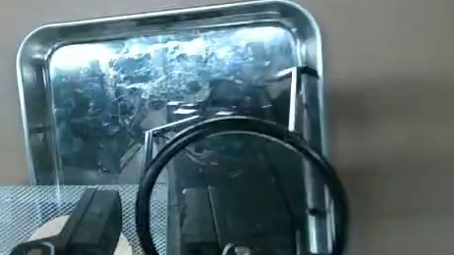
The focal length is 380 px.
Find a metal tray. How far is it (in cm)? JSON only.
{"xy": [107, 84], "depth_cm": 27.6}
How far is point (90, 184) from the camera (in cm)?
28.2
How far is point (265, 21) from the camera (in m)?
0.249
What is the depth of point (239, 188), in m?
0.266
